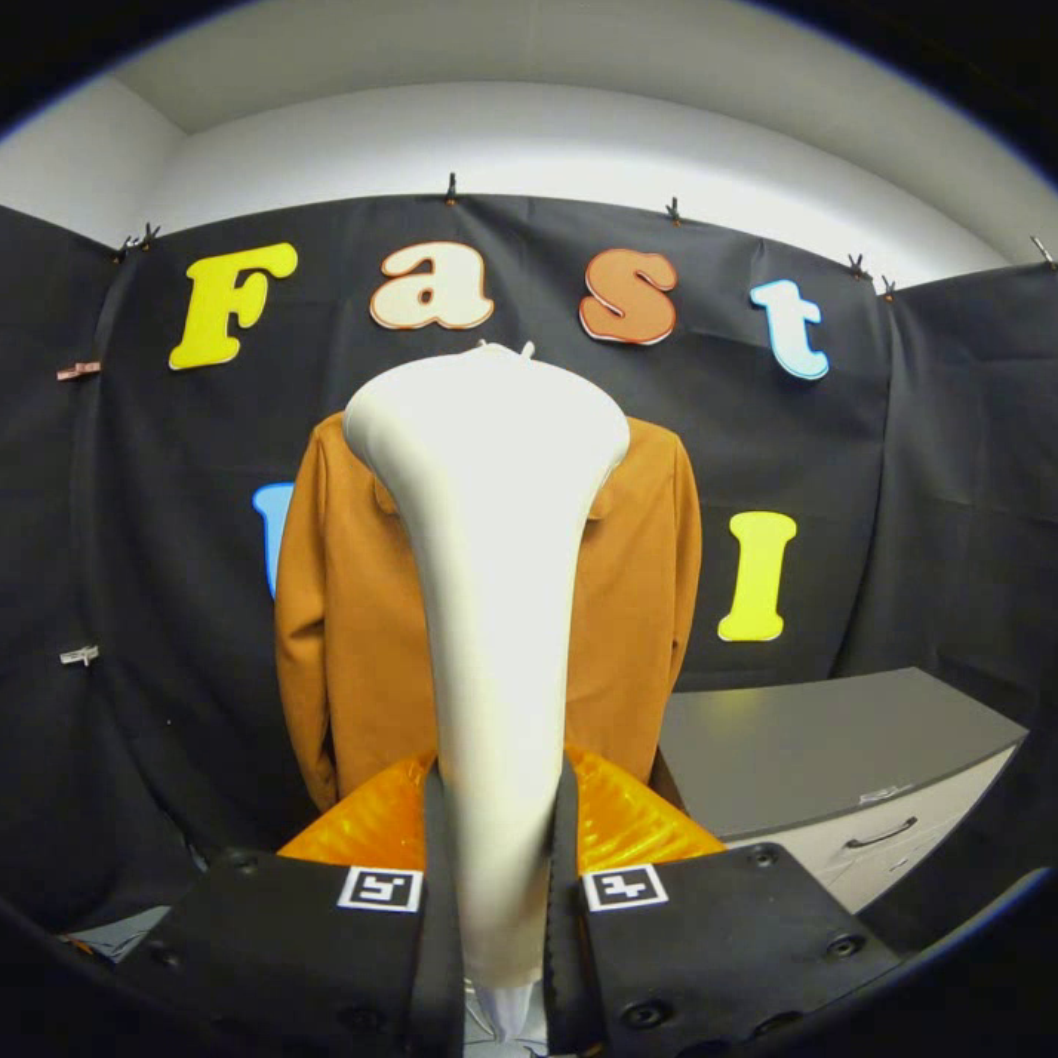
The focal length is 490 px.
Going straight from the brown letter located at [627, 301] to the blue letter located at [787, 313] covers 38.5 cm.
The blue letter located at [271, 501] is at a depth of 79.6 cm.
